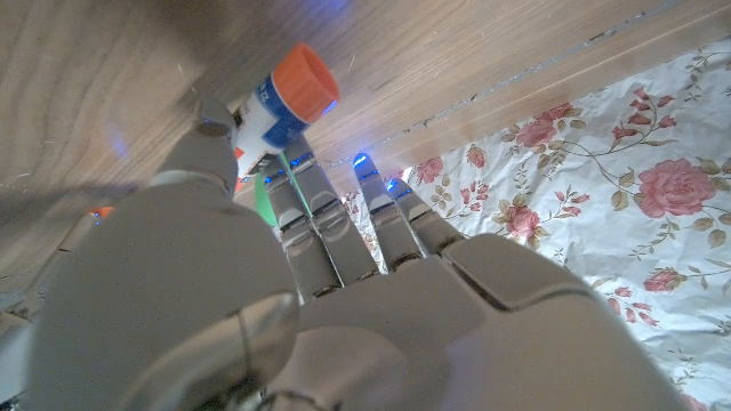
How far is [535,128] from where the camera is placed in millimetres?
478

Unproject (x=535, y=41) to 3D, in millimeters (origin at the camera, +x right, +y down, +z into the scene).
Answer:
(146, -130, 214)

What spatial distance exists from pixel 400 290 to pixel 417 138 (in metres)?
0.34

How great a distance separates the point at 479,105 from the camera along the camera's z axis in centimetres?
32.5

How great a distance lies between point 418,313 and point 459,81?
24.1 centimetres

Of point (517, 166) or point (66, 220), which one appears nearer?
point (66, 220)

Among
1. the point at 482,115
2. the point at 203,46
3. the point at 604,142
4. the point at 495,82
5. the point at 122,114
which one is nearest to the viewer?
the point at 203,46

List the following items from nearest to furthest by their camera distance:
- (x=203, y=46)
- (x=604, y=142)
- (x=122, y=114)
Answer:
1. (x=203, y=46)
2. (x=122, y=114)
3. (x=604, y=142)

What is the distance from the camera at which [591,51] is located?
0.27 metres

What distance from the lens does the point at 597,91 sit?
1.453ft

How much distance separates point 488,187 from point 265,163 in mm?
490

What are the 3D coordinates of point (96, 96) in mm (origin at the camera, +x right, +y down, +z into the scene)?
(-135, -54, 131)

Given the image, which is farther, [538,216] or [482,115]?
[538,216]

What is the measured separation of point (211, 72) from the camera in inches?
5.48

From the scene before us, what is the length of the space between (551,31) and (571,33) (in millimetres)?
32

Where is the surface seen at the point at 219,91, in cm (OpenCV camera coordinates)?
(-8.5, -6.7, 15.6)

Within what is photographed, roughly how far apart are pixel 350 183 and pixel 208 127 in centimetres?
46.9

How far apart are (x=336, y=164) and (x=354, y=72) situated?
0.21m

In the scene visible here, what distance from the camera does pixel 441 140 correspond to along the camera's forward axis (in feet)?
1.46

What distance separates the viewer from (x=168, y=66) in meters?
0.13

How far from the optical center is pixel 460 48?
19.1cm

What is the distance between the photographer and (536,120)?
47.9 centimetres

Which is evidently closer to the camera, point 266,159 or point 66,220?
point 266,159
